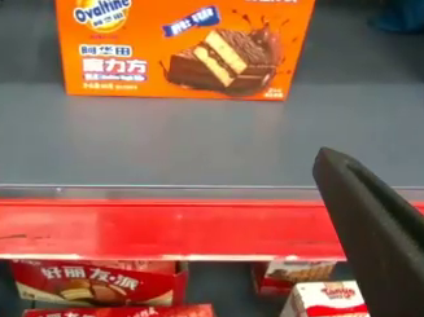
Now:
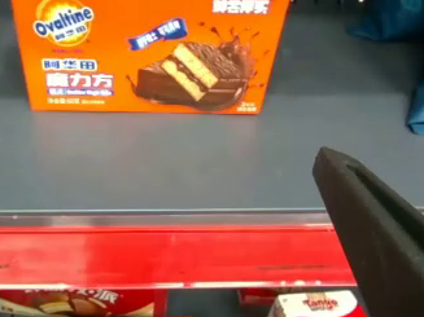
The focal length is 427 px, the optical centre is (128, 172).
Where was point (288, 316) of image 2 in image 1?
[306, 303]
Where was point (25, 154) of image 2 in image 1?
[63, 134]
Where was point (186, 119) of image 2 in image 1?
[214, 104]
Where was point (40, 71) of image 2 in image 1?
[78, 57]
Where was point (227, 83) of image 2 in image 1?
[256, 69]
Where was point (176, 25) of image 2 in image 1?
[210, 12]
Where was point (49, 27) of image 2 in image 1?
[89, 14]
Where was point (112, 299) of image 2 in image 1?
[132, 286]
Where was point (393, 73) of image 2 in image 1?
[415, 63]
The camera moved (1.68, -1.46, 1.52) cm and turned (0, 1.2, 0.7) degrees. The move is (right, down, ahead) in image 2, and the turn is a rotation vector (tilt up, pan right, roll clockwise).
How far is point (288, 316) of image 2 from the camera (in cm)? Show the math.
Same point in image 1: (306, 303)
Lens distortion: small
Corrected for the turn = (306, 303) rotated by (0, -1.2, -0.7) degrees = (297, 300)
Parallax in y = 300 − 316 = -16 px
Pixels from centre = 300 − 172 = 128 px
Depth = (focal length × move down − pixels from centre × move ahead) ÷ parallax = (427 × (-1.46) − 128 × 1.52) ÷ (-16) = (-623.42 − 194.56) ÷ (-16) = -817.98 ÷ (-16) = 51.1 cm
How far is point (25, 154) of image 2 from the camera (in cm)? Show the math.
Same point in image 1: (63, 134)
Lens distortion: small
Corrected for the turn = (63, 134) rotated by (0, -1.2, -0.7) degrees = (53, 135)
Parallax in x = 53 − 25 = 28 px
Pixels from centre = 53 − 128 = -75 px
Depth = (focal length × move right − pixels from centre × move ahead) ÷ parallax = (427 × 1.68 − (-75) × 1.52) ÷ 28 = (717.36 − (-114)) ÷ 28 = 831.36 ÷ 28 = 29.7 cm
